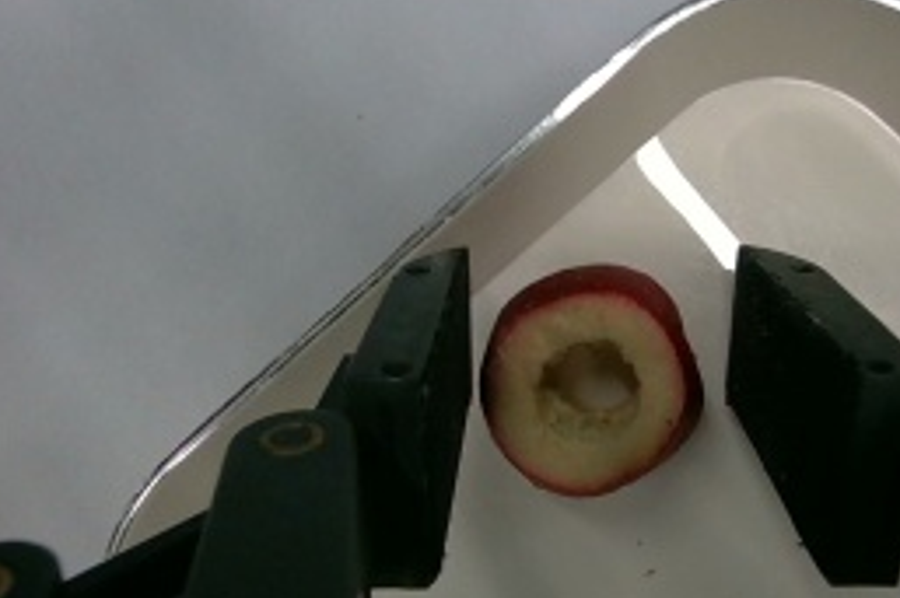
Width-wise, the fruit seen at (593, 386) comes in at 28mm.
